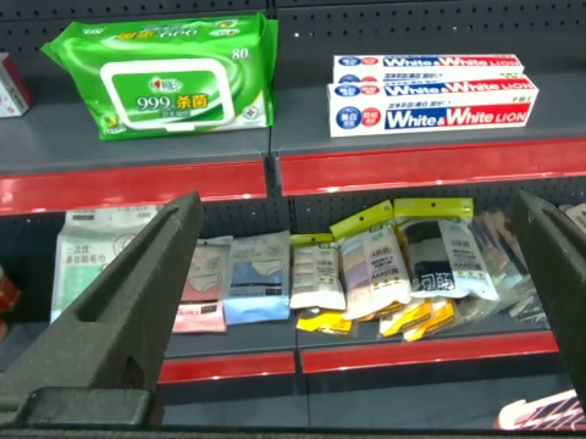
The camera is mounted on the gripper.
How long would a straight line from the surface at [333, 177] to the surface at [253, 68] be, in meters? 0.126 m
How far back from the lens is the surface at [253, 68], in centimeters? 37.9 cm
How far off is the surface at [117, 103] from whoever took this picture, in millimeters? 397 mm
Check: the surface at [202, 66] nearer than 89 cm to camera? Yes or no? yes
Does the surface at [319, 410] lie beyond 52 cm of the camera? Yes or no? yes
